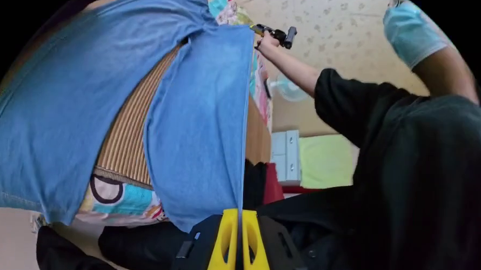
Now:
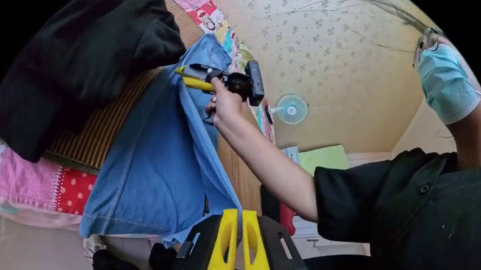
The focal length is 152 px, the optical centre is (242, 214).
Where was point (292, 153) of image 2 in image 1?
[291, 137]
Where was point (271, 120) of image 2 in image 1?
[269, 95]
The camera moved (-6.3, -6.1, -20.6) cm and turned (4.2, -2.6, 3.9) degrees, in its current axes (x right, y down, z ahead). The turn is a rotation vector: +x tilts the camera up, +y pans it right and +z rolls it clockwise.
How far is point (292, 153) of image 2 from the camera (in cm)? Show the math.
In image 1: (291, 137)
Lens distortion: too large to triangulate
Depth ~ 231.0 cm
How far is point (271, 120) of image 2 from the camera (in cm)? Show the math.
In image 1: (269, 95)
Lens distortion: too large to triangulate
Depth ~ 143.9 cm
